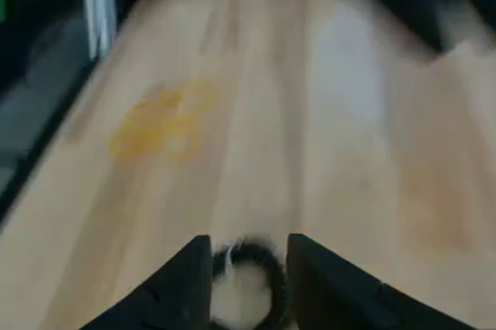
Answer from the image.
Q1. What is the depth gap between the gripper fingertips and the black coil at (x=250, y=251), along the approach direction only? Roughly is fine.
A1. roughly 0.06 m

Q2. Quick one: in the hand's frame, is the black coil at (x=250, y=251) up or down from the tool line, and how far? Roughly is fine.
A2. 0.03 m down

